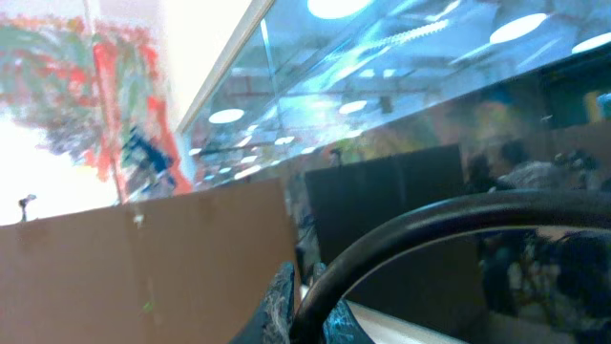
Prompt: Which of these two is further from the camera: the point at (x=179, y=85), the point at (x=262, y=40)?
Response: The point at (x=179, y=85).

Prompt: Where along the depth axis is the point at (x=110, y=242), counting from the camera in centimetres?
Response: 75 centimetres.

Prompt: Find the distance between the point at (x=141, y=143) and the camera. Use centimetres.
Response: 285 centimetres.

